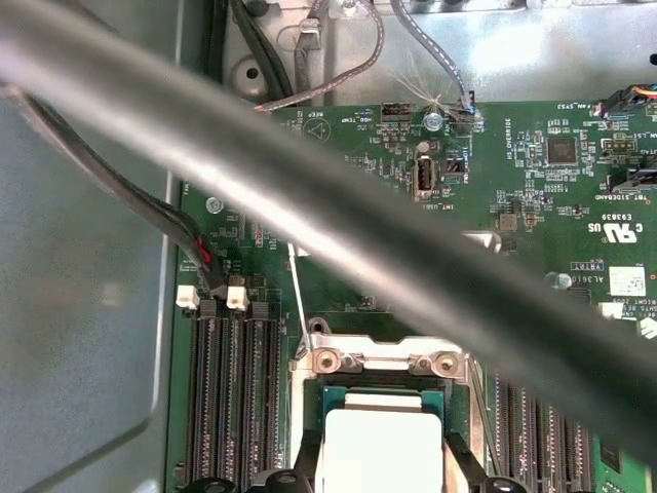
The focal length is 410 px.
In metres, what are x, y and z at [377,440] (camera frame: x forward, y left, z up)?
(0.145, -0.017, -0.068)

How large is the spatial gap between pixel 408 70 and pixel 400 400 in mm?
145

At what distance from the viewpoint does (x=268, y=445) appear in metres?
0.162

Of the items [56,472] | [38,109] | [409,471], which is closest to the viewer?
[38,109]

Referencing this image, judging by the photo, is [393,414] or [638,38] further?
[638,38]

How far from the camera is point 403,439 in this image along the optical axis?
14.4 cm

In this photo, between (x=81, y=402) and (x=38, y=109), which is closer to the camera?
(x=38, y=109)

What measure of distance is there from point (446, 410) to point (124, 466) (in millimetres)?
120

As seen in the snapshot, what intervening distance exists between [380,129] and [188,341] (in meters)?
0.121

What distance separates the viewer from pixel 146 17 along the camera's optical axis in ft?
0.502

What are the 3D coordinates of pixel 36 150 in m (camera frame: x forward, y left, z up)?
(0.105, 0.077, 0.027)

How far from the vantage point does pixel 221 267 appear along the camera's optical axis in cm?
16.4

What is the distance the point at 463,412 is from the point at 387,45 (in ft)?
0.543

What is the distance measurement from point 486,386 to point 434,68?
0.141 meters

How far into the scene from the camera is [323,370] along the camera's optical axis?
0.159 metres

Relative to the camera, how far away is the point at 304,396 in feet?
0.535

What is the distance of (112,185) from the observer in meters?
0.104

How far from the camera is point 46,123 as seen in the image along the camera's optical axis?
89mm

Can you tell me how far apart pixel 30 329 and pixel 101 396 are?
0.129ft

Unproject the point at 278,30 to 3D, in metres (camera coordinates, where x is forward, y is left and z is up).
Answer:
(0.203, 0.025, 0.111)

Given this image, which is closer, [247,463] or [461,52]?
[247,463]

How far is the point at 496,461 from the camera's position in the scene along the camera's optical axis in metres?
0.153

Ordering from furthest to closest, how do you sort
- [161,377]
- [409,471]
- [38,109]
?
[161,377], [409,471], [38,109]
